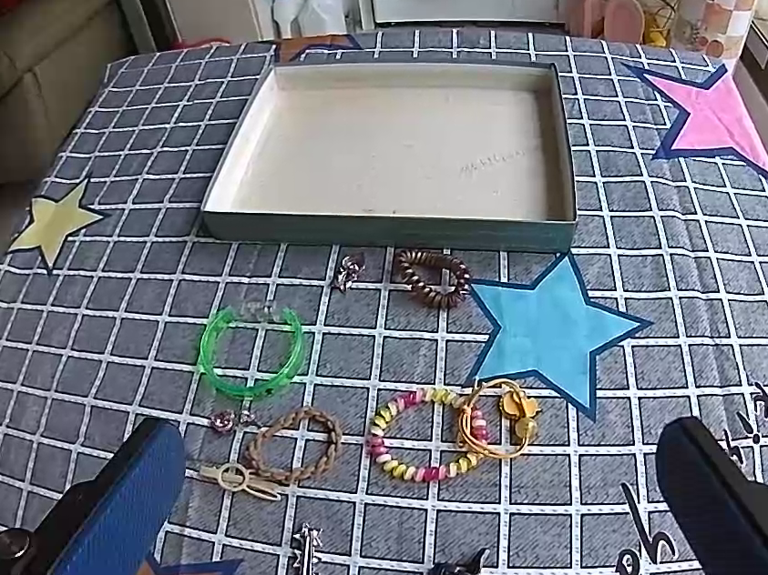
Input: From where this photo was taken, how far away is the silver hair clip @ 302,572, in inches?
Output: about 11.3 inches
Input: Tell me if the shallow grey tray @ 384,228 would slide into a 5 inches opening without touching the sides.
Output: no
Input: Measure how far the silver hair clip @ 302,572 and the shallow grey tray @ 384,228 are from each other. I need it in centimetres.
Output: about 24.8 centimetres
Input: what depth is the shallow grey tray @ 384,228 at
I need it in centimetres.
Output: about 41.7 centimetres
